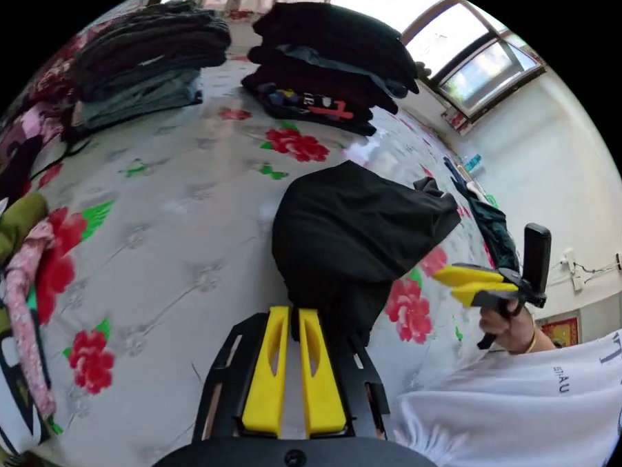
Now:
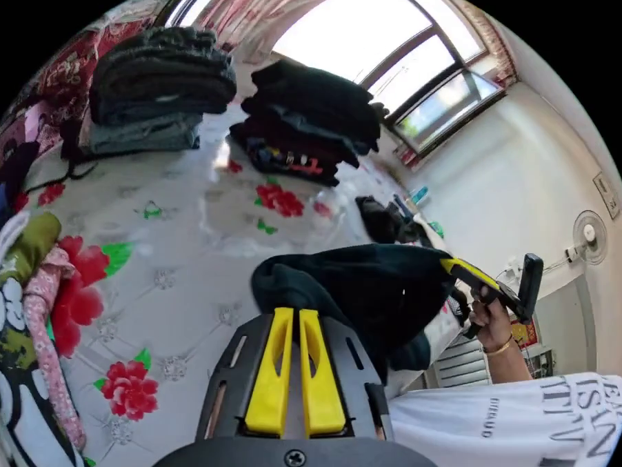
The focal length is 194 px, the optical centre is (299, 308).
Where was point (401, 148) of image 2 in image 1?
[450, 112]
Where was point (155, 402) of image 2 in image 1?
[111, 377]
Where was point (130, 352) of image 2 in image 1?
[94, 321]
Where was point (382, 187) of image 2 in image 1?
[430, 148]
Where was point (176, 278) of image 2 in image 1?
[148, 235]
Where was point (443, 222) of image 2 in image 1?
[497, 195]
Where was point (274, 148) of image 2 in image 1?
[287, 90]
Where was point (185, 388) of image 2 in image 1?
[143, 365]
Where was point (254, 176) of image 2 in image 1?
[266, 121]
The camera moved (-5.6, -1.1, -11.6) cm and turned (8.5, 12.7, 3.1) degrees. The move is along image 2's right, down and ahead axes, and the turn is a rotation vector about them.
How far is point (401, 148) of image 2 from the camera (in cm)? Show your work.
Same point in image 1: (450, 112)
Lens distortion: too large to triangulate
Depth by eye ≈ 165.0 cm
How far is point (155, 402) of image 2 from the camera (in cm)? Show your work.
Same point in image 1: (111, 377)
Lens distortion: too large to triangulate
Depth by eye ≈ 21.0 cm
